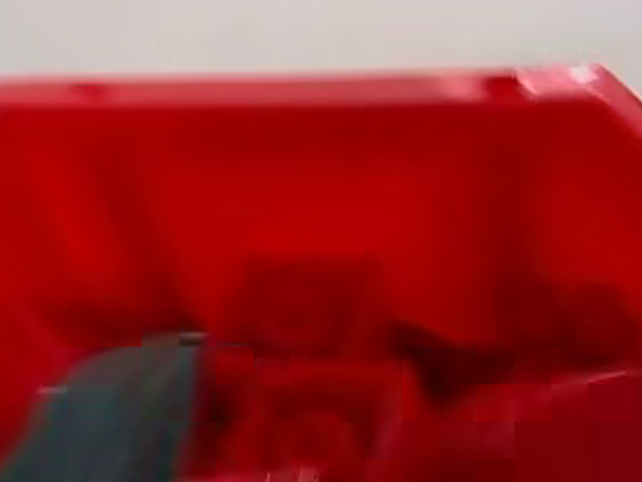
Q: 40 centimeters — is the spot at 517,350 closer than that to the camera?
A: Yes
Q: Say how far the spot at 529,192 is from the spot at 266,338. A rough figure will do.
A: 7 centimeters
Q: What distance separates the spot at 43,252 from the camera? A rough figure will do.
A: 22 centimeters
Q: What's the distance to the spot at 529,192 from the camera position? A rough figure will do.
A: 18 centimeters
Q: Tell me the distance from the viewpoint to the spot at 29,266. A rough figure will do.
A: 22 centimeters
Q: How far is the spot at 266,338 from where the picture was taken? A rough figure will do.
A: 20 centimeters
